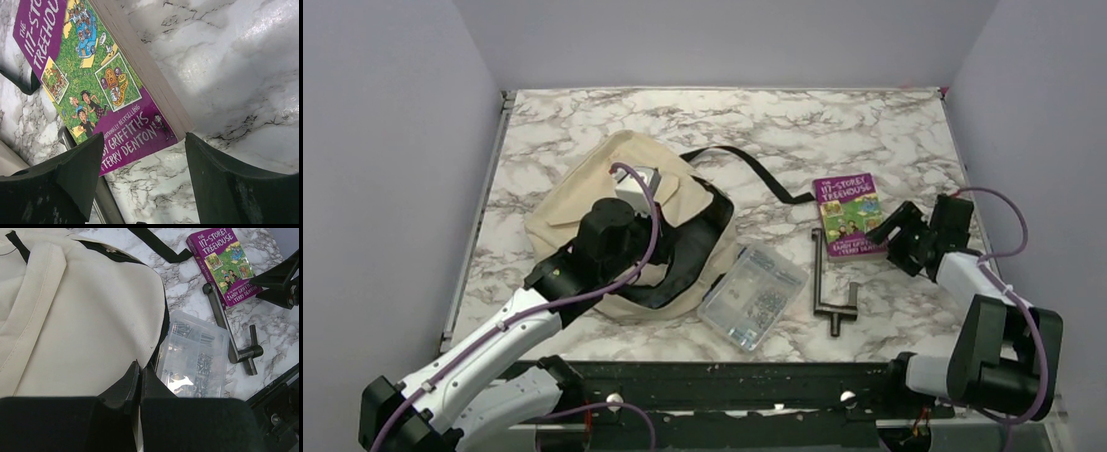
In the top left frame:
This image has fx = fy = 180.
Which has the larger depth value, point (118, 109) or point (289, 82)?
The more distant is point (118, 109).
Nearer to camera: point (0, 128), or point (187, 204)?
Point (187, 204) is closer.
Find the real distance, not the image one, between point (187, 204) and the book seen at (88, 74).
I get 16.0cm.
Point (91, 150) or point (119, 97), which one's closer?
Going with point (91, 150).
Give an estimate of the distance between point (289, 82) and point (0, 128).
~48.1cm
